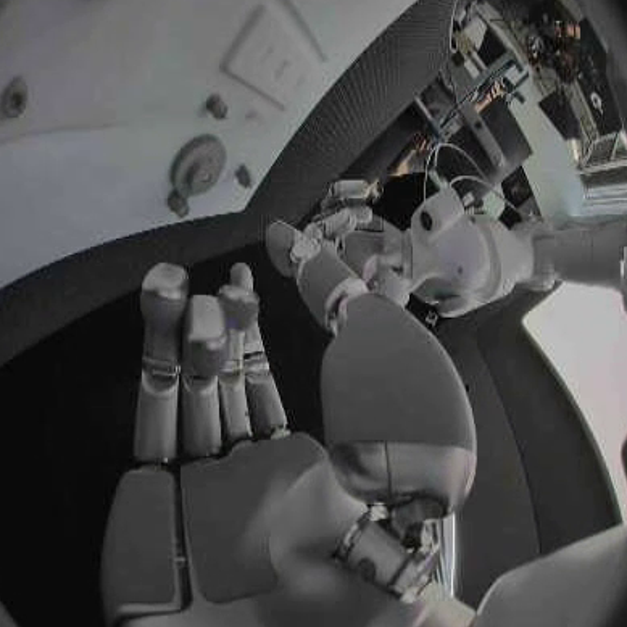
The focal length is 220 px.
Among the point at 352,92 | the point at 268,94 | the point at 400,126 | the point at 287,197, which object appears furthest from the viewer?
the point at 400,126

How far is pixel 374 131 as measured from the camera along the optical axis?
492 mm

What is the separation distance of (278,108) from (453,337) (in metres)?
3.560

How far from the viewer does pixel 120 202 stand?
0.131 metres

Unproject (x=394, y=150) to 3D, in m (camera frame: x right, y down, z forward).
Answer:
(0.486, -0.753, 1.093)

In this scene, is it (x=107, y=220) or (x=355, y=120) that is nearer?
(x=107, y=220)

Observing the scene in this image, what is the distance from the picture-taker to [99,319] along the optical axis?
215 mm

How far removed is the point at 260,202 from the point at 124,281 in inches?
10.15

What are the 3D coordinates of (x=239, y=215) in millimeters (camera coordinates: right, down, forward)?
(-129, -141, 354)

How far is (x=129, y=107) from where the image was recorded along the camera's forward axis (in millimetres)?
81

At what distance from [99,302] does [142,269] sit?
7.1 centimetres

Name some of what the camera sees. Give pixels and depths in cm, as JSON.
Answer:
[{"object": "round knob", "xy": [200, 165], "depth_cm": 16.5}]

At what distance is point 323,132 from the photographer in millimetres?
328

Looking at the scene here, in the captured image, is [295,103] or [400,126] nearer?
[295,103]

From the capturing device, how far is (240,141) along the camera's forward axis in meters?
0.203

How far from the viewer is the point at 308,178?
459mm

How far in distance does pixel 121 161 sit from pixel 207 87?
81 millimetres

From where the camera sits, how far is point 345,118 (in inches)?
13.21
